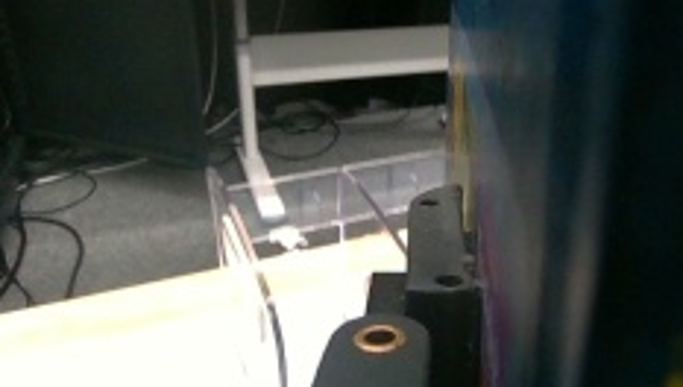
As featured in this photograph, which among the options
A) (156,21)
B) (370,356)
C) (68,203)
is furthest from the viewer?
(68,203)

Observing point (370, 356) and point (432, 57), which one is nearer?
point (370, 356)

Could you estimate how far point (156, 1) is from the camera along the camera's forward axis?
1.575 metres

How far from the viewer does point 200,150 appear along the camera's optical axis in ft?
5.948

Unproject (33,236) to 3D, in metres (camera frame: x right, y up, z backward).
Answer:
(-0.773, -0.109, -1.730)

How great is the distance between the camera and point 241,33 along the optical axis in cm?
181.9

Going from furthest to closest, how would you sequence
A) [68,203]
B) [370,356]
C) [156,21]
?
1. [68,203]
2. [156,21]
3. [370,356]

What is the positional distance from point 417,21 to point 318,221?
5.864 feet

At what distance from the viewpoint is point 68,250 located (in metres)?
1.673

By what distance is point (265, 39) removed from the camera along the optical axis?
1887mm

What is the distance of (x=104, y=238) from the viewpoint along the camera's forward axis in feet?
5.642

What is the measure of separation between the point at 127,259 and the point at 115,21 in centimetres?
58.7

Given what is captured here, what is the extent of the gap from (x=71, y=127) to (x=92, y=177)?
0.521 ft

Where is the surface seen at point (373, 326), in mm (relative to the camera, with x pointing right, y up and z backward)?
(4, -17, -81)

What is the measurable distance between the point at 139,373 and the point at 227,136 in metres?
1.708

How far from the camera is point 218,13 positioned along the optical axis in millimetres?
1856

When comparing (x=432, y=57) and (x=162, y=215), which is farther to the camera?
(x=432, y=57)

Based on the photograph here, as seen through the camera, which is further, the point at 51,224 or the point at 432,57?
the point at 432,57

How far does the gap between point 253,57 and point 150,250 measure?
623 mm

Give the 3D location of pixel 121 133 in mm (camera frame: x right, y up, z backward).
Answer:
(-595, 164, -1845)

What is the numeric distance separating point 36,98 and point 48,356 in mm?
1631

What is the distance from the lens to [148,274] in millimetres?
1593

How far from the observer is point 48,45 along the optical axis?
1787 millimetres
